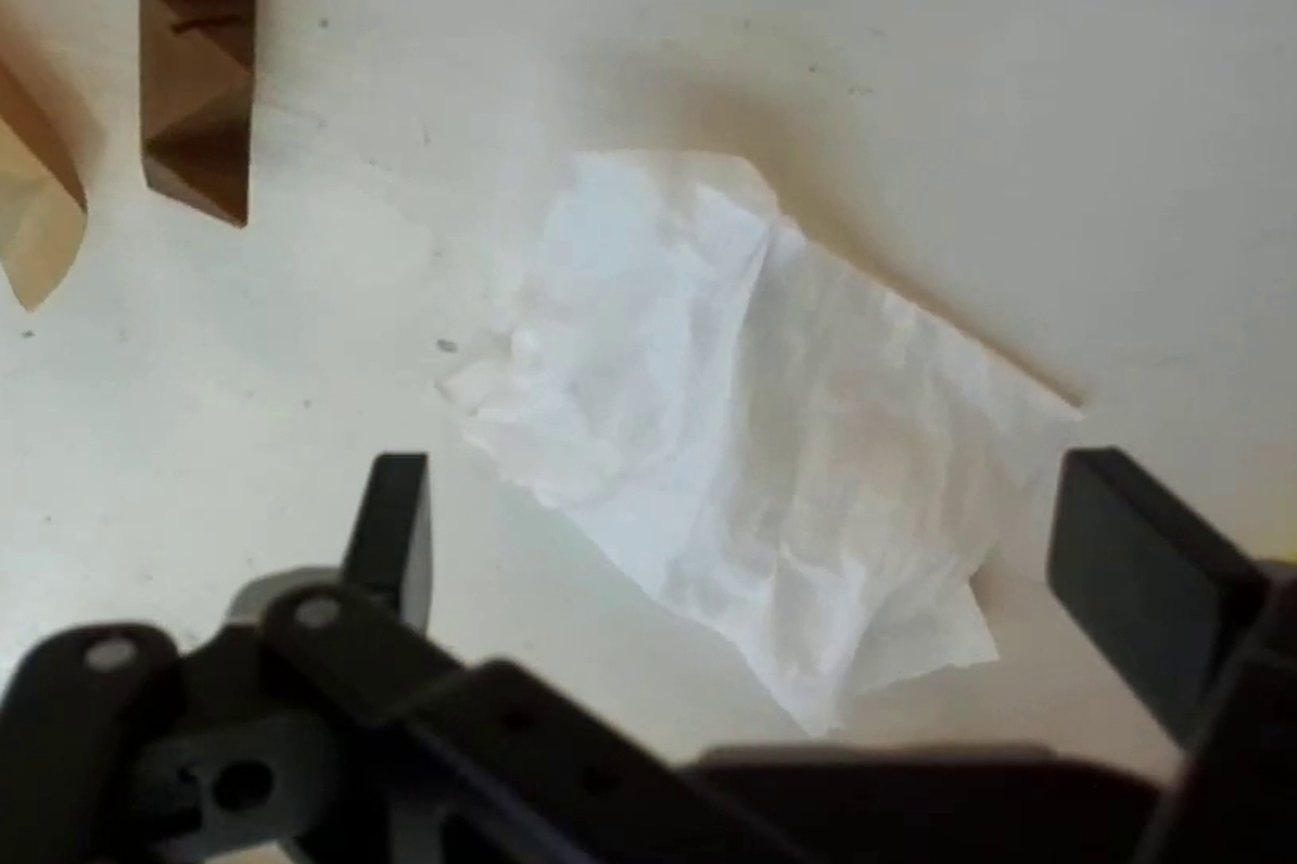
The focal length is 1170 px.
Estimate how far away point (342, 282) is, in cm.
26.7
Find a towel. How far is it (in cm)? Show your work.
Location: (759, 427)
Edge pixels: (648, 593), (879, 282)
Span in pixels = √((879 - 648)² + (593 - 282)²) = 387 px
Real span ≈ 10.0 cm
Distance from the camera = focal length × real span / span in pixels = 1170 × 10.0 / 387 = 30.2 cm
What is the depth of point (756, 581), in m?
0.309
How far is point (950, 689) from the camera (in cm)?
38.3
